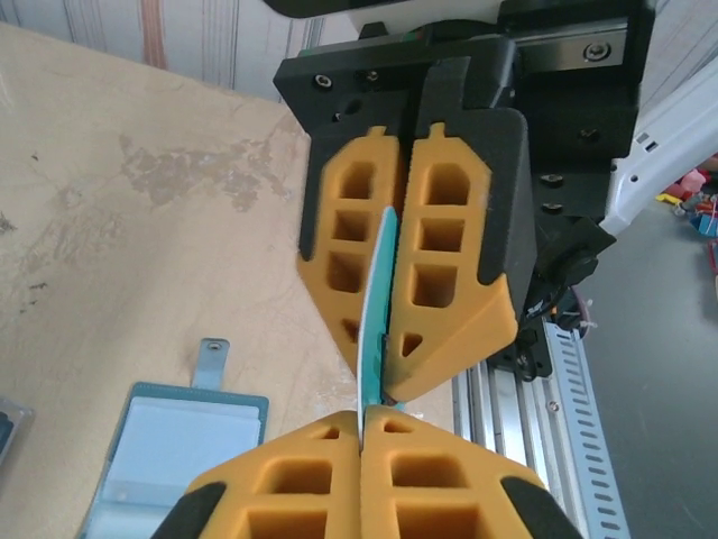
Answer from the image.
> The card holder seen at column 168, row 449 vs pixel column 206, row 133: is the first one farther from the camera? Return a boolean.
false
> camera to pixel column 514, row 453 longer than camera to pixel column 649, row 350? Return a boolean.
false
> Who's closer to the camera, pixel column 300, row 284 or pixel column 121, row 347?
Looks like pixel column 121, row 347.
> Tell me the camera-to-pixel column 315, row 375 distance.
The camera is 38.4 cm from pixel column 315, row 375.
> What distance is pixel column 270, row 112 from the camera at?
Depth: 59.9 cm.
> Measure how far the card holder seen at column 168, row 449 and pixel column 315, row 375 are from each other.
About 12.8 cm apart.
